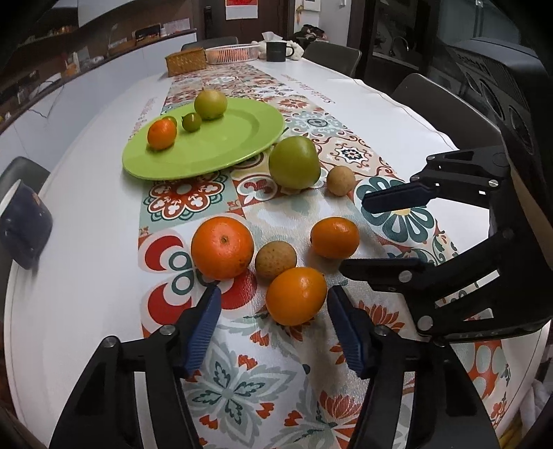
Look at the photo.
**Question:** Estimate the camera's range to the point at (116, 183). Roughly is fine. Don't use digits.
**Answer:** Twenty-one centimetres.

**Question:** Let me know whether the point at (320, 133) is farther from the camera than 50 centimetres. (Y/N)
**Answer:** N.

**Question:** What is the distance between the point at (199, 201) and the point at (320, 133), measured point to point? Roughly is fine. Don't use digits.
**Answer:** Nineteen centimetres.

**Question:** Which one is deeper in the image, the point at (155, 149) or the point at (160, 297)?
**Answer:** The point at (155, 149).

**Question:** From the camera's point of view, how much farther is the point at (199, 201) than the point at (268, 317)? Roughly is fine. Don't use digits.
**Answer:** Six centimetres.

